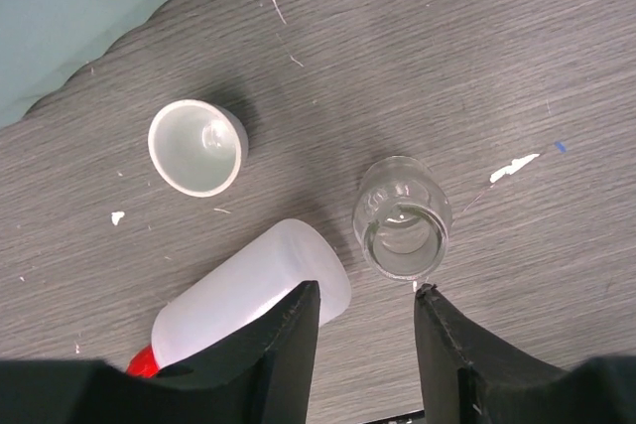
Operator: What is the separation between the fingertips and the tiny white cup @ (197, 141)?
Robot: It's 14.2 cm.
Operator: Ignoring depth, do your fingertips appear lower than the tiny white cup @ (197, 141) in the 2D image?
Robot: Yes.
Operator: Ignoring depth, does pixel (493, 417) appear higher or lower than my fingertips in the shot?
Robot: Pixel (493, 417) is lower in the shot.
